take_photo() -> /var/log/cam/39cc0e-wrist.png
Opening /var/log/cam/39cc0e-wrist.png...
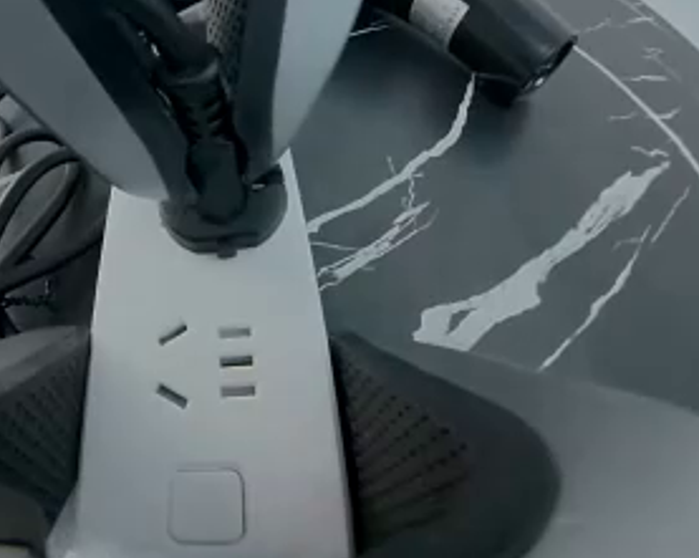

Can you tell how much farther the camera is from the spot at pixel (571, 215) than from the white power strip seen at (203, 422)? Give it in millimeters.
94
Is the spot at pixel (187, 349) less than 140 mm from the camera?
yes
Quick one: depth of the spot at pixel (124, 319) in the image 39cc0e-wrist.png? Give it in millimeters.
68
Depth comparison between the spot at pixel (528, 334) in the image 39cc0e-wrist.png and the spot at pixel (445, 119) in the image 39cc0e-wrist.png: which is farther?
spot at pixel (445, 119) in the image 39cc0e-wrist.png
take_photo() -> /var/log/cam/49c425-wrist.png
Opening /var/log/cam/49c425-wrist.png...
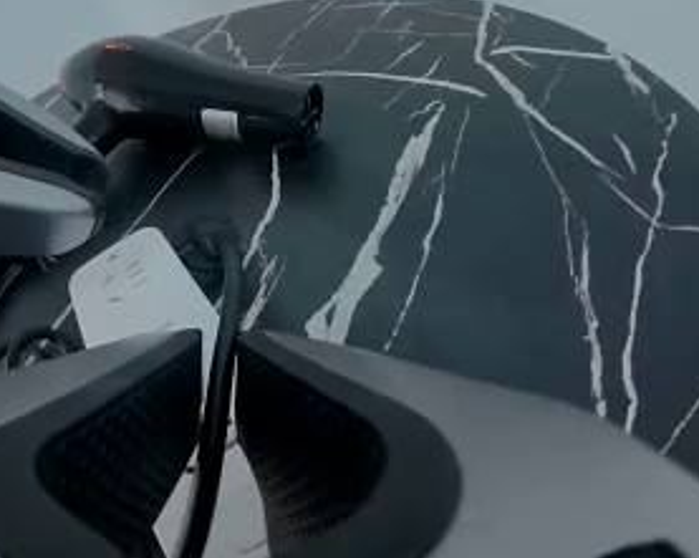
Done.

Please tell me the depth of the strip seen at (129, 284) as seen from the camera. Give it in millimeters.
158
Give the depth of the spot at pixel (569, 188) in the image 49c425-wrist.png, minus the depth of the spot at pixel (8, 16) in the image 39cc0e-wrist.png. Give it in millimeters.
164
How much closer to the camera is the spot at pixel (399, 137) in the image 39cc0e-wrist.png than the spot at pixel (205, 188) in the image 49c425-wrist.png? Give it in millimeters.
68
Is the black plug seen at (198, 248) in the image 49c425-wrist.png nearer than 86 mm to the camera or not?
no
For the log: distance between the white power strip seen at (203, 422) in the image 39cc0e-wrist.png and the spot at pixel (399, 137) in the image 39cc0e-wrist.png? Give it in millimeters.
134
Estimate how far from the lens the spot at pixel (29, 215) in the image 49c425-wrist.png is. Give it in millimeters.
92
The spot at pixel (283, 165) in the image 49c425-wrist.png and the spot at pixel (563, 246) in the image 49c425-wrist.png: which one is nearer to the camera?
spot at pixel (563, 246) in the image 49c425-wrist.png
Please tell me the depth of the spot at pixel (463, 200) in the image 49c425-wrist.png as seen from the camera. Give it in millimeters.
204
